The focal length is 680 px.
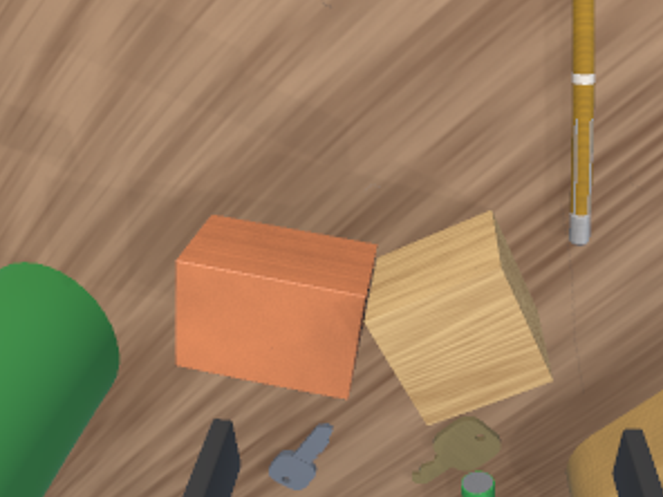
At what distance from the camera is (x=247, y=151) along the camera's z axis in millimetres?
227

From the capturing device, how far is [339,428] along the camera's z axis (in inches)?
10.73

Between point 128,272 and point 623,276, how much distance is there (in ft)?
0.61

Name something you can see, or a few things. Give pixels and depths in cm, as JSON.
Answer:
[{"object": "block", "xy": [458, 321], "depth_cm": 19.3}, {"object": "pen", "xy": [581, 72], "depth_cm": 19.2}, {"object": "key", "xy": [460, 448], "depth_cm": 26.4}]

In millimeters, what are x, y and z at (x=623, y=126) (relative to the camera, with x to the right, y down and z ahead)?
(94, -41, 203)

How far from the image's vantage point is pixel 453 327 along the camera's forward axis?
19.4 centimetres

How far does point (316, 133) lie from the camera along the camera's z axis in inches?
8.69

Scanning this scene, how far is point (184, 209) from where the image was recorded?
0.24 meters

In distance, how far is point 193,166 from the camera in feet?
0.76

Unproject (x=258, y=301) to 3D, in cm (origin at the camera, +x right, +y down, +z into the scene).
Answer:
(-2.2, 1.6, 20.7)

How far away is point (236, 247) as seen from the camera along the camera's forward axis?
0.22m

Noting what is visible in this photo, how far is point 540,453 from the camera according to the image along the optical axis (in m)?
0.26
